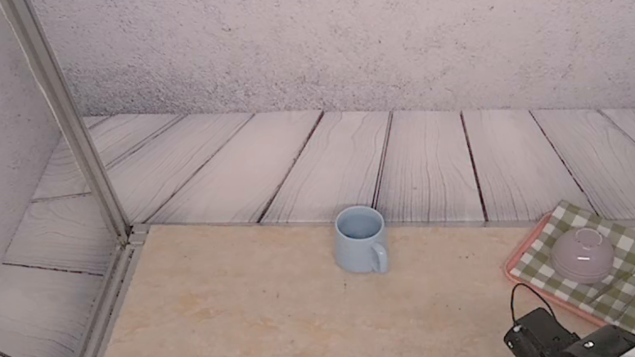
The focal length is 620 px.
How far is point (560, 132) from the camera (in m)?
1.113
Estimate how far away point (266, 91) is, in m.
1.050
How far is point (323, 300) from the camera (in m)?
1.128
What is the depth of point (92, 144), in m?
1.111
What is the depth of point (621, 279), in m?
1.133
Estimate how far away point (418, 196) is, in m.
1.225
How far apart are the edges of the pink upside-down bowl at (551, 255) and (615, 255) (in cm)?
11.3
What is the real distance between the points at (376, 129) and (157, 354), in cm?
54.6
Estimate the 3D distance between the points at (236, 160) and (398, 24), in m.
0.393
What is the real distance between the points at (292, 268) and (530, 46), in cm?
57.3
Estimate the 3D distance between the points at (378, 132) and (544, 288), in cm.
41.1
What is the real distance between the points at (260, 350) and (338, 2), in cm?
57.1
